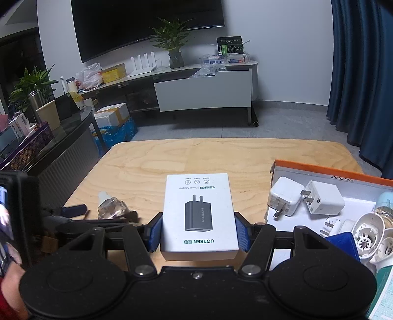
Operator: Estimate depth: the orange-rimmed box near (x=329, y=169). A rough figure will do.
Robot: About 21cm.
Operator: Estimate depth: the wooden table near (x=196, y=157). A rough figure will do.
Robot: About 36cm.
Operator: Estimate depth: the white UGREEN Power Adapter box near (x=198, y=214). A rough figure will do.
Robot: About 13cm.
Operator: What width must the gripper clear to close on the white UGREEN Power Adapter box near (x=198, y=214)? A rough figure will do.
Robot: About 5cm.
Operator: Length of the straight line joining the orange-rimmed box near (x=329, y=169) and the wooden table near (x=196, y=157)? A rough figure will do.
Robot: About 24cm.
